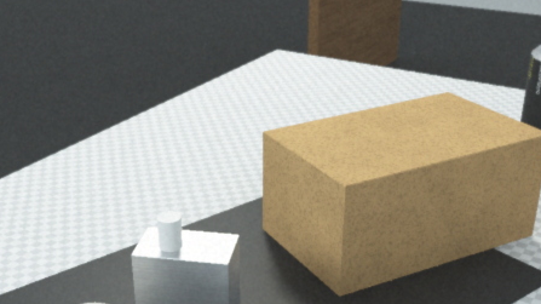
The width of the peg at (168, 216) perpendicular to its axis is 1.5 centimeters.
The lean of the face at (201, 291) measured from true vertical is 0°.
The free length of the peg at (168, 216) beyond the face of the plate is 2.1 centimeters.
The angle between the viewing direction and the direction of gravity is 66°.
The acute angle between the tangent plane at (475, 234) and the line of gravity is 0°.
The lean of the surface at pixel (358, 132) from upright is 90°.
